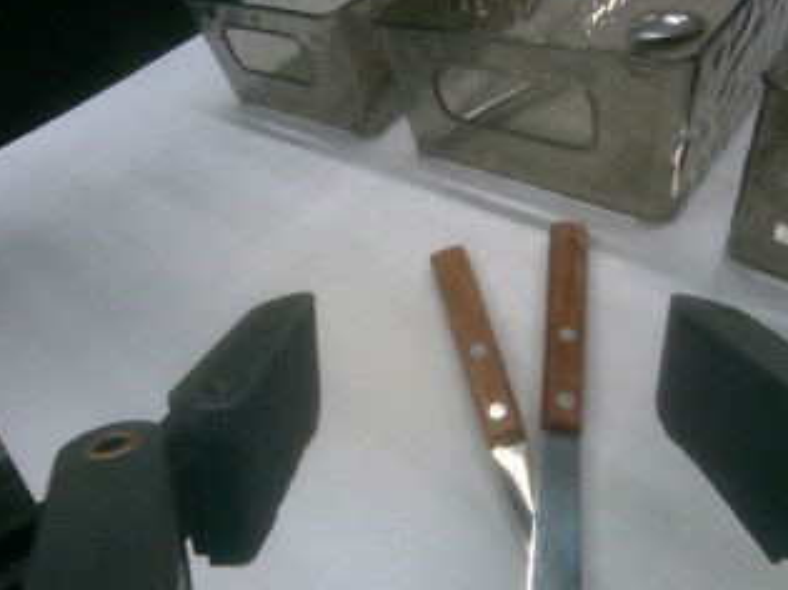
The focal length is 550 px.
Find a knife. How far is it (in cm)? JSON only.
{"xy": [556, 521], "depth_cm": 16.2}
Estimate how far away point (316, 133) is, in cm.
35.3
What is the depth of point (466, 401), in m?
0.203
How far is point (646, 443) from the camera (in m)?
0.178
